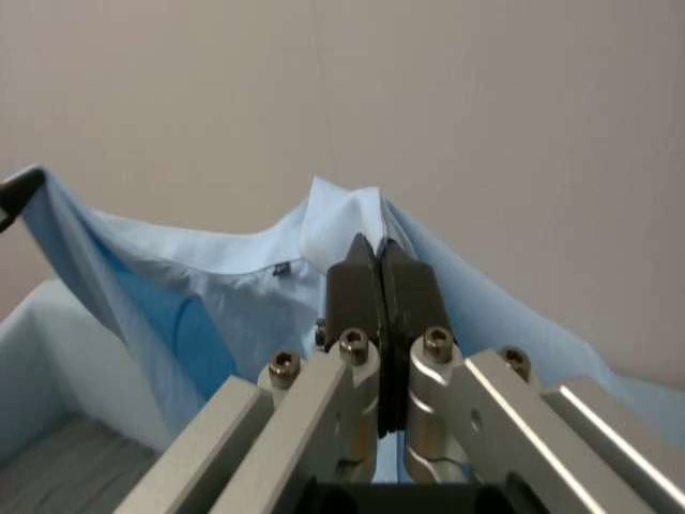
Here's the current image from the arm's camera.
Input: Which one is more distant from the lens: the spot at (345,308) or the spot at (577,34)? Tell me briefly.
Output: The spot at (577,34) lies farther out.
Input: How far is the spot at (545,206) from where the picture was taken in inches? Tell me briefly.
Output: About 19.6 inches.
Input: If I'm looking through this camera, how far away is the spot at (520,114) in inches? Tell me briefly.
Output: I'd estimate 18.8 inches.
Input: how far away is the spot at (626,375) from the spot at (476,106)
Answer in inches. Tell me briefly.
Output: Approximately 15.3 inches.
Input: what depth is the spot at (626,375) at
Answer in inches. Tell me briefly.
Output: Depth: 20.9 inches.
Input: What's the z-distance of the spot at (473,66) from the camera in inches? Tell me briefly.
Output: 19.0 inches or so.
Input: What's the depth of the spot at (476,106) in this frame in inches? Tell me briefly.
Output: Its depth is about 19.6 inches.
